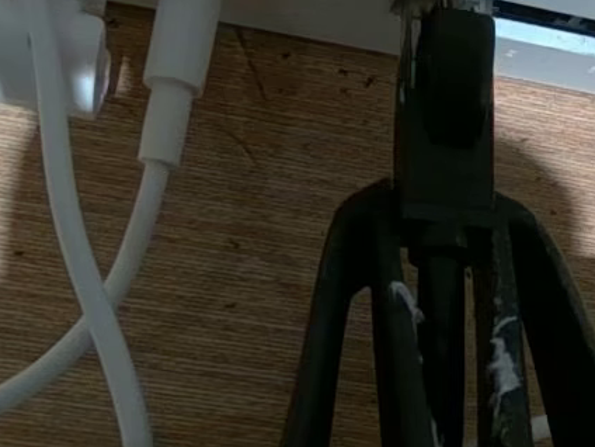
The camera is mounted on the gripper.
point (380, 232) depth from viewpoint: 4.4 inches
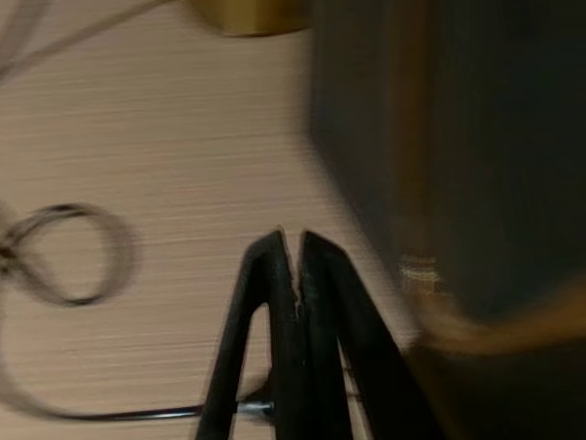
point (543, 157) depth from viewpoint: 7.3 inches
